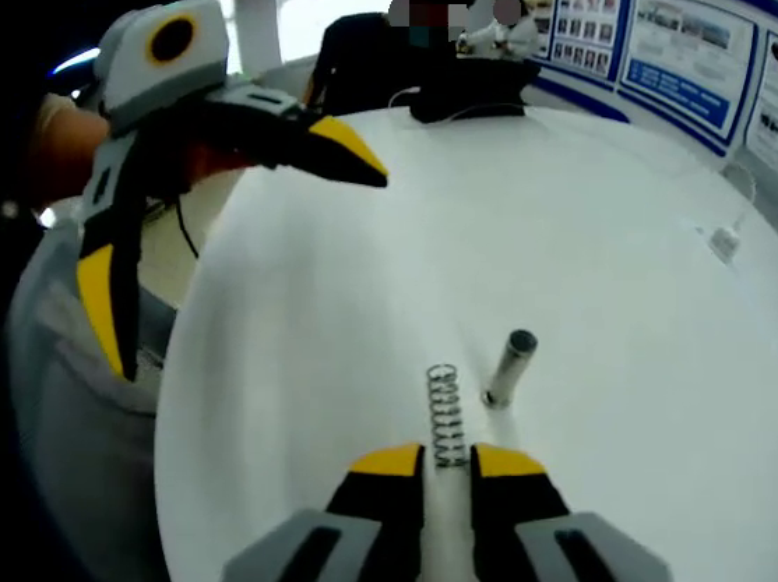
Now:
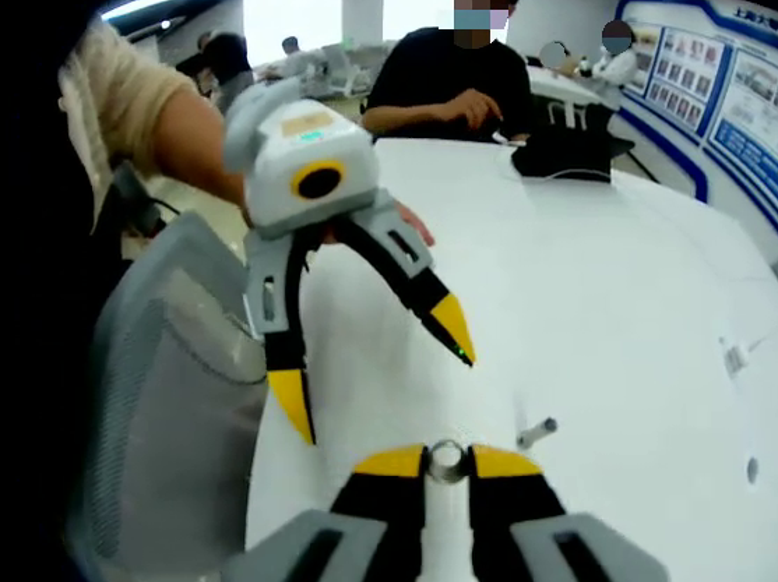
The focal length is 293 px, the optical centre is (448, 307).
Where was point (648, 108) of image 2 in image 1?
[555, 67]
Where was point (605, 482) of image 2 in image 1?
[636, 423]
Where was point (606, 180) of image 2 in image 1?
[519, 112]
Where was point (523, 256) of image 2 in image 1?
[435, 184]
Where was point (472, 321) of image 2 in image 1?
[381, 260]
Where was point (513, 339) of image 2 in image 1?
[440, 268]
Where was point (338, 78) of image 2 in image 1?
hidden
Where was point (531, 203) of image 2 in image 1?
[439, 143]
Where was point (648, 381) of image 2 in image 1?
[638, 281]
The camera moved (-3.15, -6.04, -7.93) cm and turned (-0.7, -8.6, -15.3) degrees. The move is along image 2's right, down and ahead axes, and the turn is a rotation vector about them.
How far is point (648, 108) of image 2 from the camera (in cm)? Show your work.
In image 1: (555, 67)
Lens distortion: too large to triangulate
Depth ≈ 215.9 cm
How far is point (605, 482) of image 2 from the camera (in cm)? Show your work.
In image 1: (636, 423)
Lens distortion: too large to triangulate
Depth ≈ 20.4 cm
